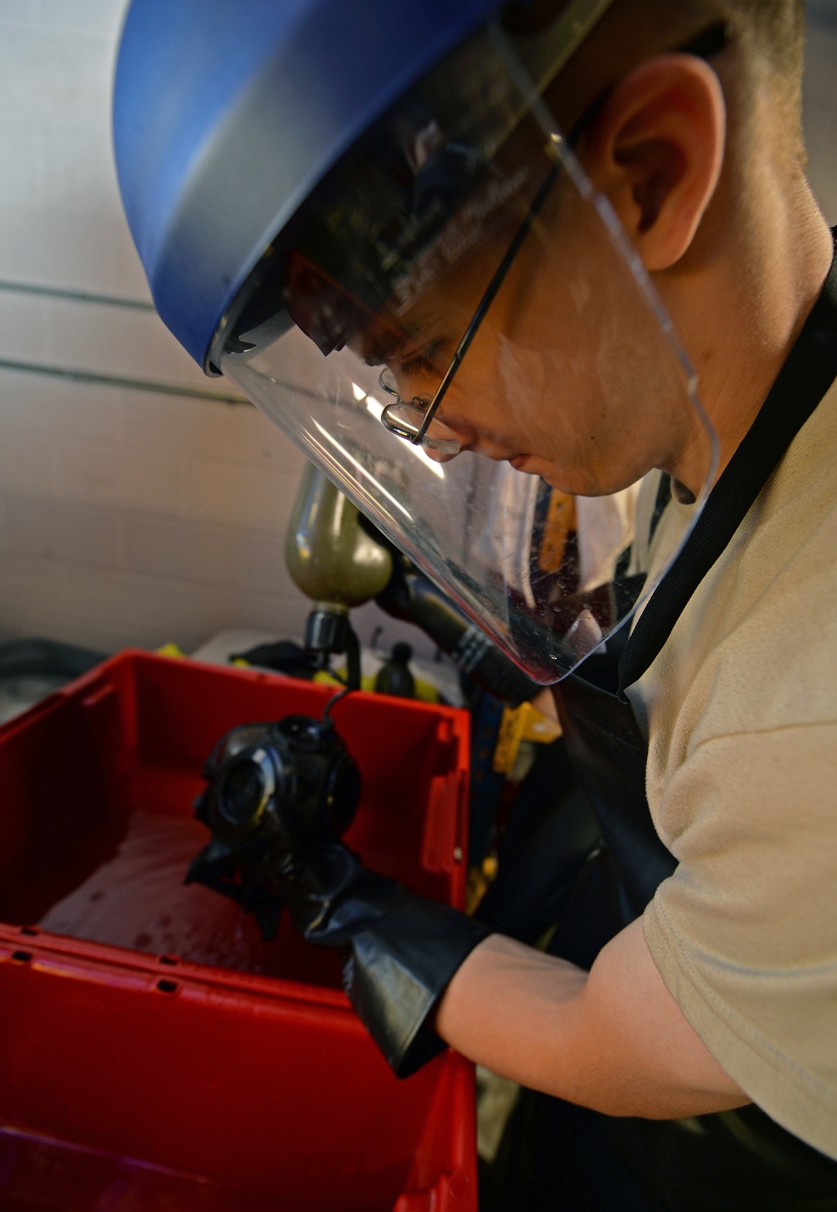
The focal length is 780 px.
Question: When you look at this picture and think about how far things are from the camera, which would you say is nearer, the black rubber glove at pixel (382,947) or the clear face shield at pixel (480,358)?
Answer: The clear face shield is closest.

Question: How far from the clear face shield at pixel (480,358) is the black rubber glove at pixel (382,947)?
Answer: ~31.8 cm

